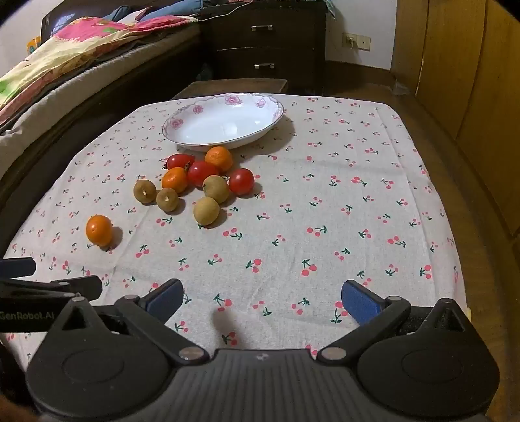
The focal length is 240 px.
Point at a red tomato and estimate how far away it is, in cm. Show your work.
Location: (240, 179)
Edges: (241, 168), (241, 195)
Apparent size = 195 − 168 = 27 px
Real size ≈ 2.9 cm
Distance from the camera = focal length × real size ÷ apparent size = 240 × 2.9 ÷ 27 = 25.8 cm
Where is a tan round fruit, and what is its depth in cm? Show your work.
Location: (206, 208)
Edges: (195, 218), (217, 202)
Apparent size = √((217 − 195)² + (218 − 202)²) = 27 px
Real size ≈ 2.7 cm
Distance from the camera = focal length × real size ÷ apparent size = 240 × 2.7 ÷ 27 = 24.0 cm
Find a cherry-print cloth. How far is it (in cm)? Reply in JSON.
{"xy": [345, 201], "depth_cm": 24.9}
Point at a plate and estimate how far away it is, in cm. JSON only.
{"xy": [231, 120], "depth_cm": 37.3}
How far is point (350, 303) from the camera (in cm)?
12.1
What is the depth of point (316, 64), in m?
0.908
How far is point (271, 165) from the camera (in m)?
0.295
